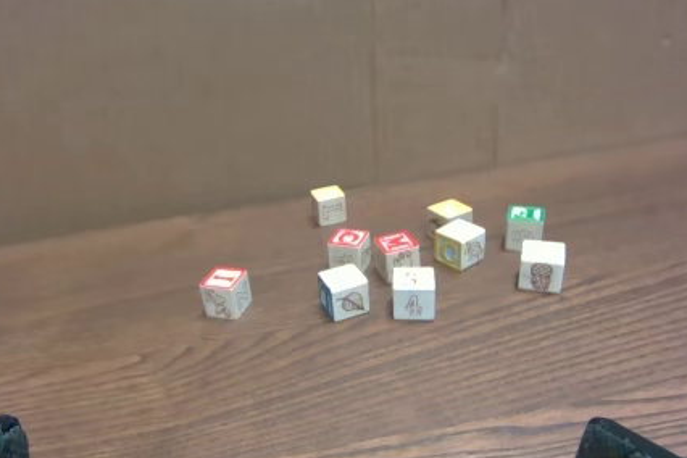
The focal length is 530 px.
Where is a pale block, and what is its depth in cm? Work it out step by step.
Pixel: (544, 253)
Opposite edges: (540, 290), (544, 242)
Size in pixels = √((544 - 540)² + (290 - 242)²) = 48 px
Actual size ≈ 3.7 cm
Distance from the camera = focal length × actual size / size in pixels = 530 × 3.7 / 48 = 40.9 cm
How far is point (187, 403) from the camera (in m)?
0.346
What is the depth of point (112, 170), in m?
0.603
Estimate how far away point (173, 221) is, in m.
0.605
